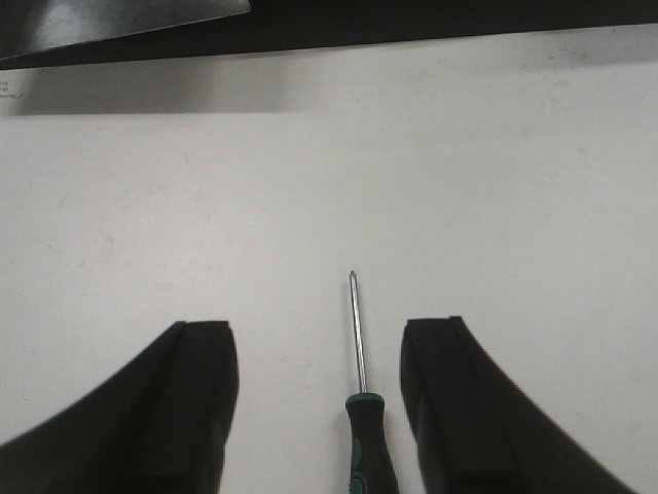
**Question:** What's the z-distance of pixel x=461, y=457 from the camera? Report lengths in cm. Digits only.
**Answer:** 7

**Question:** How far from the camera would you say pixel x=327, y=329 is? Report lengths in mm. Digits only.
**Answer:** 402

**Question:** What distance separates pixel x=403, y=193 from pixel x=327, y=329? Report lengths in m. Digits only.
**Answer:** 0.15

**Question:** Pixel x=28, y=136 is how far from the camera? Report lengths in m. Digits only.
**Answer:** 0.54

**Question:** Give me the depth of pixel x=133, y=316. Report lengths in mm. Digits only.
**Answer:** 419

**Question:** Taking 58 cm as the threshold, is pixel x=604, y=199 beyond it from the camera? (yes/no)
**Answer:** No.

